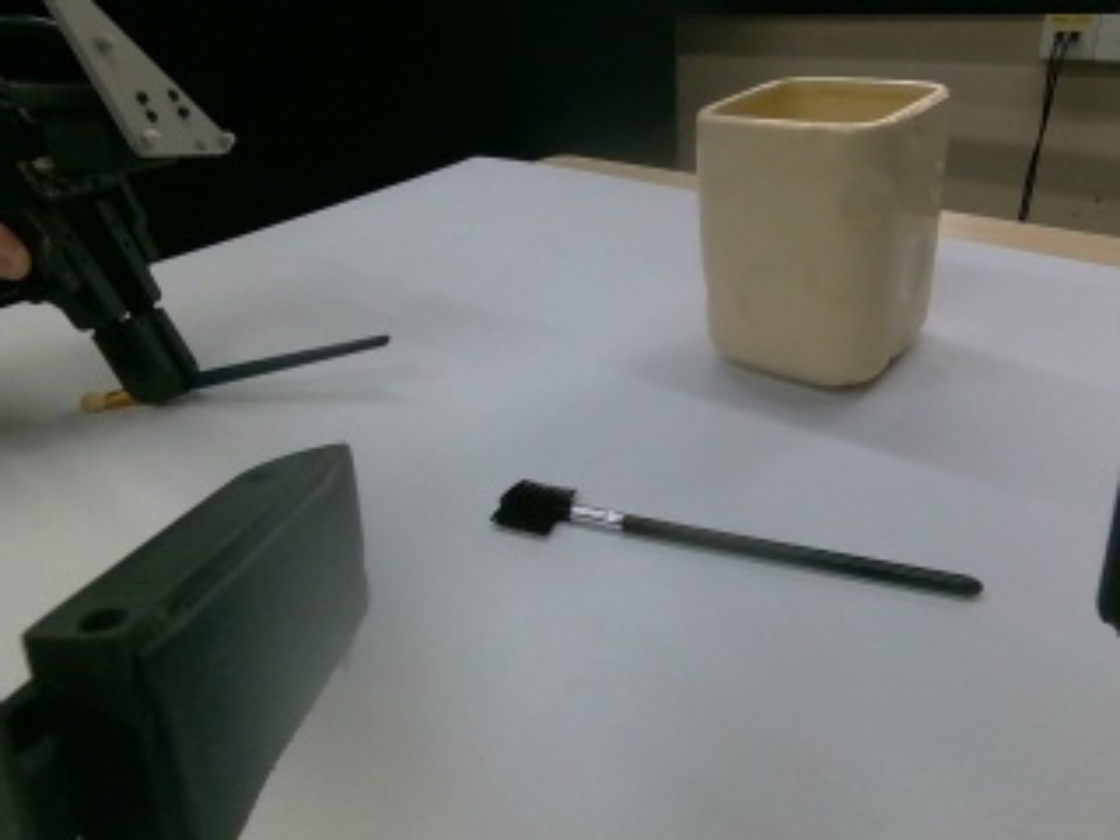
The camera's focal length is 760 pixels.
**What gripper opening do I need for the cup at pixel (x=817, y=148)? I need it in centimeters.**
9.6

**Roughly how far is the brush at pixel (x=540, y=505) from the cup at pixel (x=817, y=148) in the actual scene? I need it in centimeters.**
15.9

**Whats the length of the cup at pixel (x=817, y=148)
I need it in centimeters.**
13.5

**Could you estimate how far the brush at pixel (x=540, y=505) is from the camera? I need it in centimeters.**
27.3

